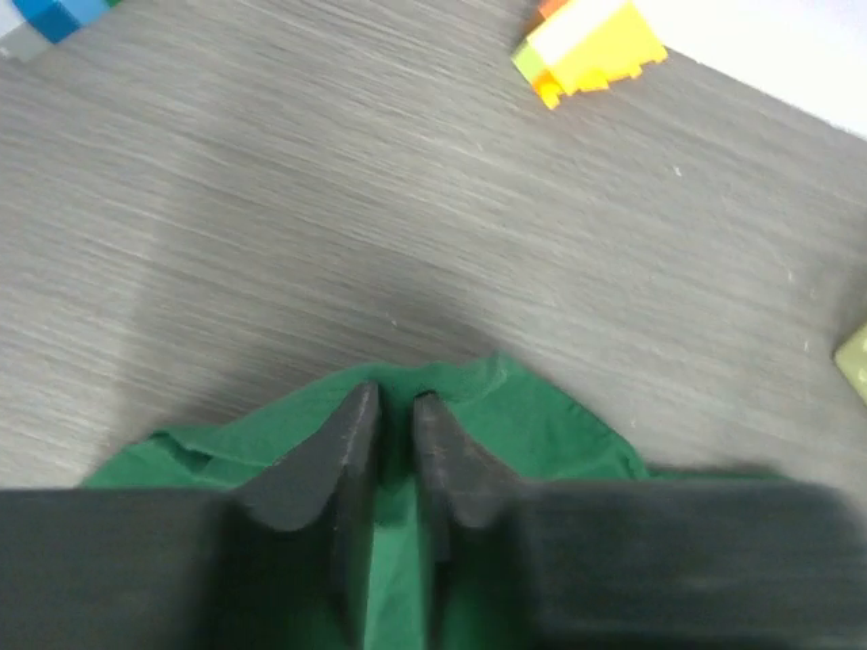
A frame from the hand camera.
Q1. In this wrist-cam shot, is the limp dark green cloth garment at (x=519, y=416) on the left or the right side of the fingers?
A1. right

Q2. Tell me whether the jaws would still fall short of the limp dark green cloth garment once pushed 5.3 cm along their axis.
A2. yes

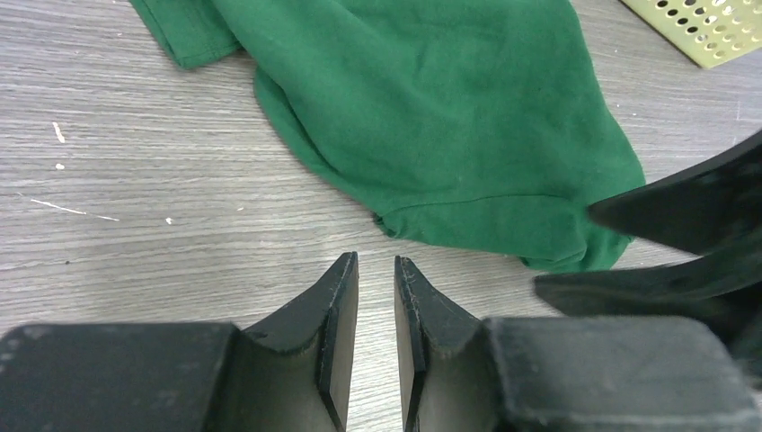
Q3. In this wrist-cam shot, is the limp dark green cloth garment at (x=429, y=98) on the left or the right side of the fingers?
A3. right

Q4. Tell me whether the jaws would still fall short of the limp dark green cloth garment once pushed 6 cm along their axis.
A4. yes

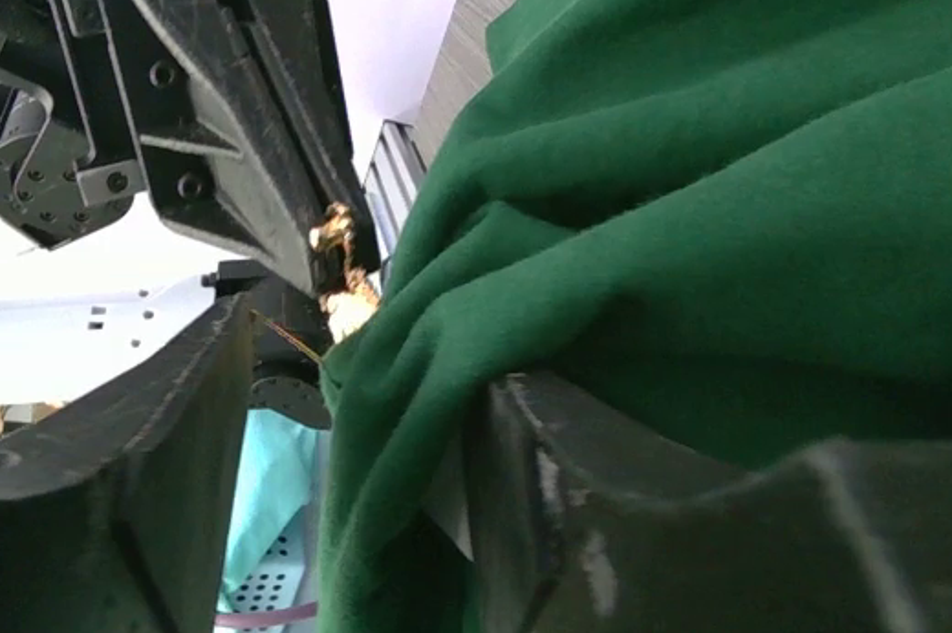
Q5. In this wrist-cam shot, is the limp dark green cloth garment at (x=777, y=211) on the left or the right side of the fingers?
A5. right

